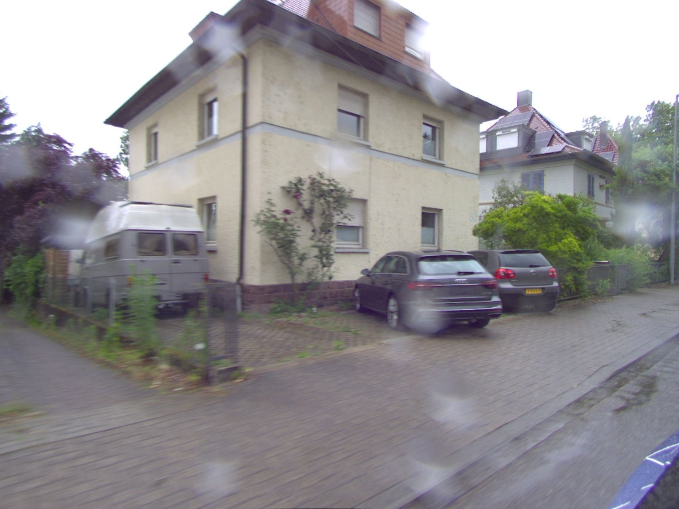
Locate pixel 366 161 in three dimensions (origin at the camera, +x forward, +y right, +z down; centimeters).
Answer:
(1173, 76, -249)

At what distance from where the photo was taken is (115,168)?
62.5 feet

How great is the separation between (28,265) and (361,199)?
12.9m

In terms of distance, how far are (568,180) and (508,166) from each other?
3.40m

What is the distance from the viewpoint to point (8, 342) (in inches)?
365

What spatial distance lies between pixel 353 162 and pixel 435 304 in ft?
18.4

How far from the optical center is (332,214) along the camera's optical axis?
33.2 ft

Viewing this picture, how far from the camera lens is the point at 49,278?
14407 millimetres

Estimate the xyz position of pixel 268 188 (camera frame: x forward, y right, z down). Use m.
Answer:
(9.55, -1.62, -1.46)

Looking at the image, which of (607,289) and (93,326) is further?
(607,289)

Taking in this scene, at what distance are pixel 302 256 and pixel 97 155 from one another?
1609cm

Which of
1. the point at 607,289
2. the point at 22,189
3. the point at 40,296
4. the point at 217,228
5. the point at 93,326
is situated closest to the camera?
the point at 93,326

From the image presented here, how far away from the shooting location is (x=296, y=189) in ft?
32.7

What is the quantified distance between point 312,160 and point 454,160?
6.35m

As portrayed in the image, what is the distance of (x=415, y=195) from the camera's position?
13.2 meters

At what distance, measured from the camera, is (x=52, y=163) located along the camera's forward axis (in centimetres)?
1925

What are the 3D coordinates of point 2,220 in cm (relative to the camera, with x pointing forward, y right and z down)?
(1803, -1496, -146)

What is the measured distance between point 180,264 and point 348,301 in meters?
4.26

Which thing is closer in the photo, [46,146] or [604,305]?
[604,305]

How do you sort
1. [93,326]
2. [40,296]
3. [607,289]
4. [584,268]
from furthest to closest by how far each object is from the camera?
1. [40,296]
2. [607,289]
3. [584,268]
4. [93,326]

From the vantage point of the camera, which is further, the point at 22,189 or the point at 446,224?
the point at 22,189

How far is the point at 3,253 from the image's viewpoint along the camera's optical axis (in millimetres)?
17143

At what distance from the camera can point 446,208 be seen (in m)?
14.4
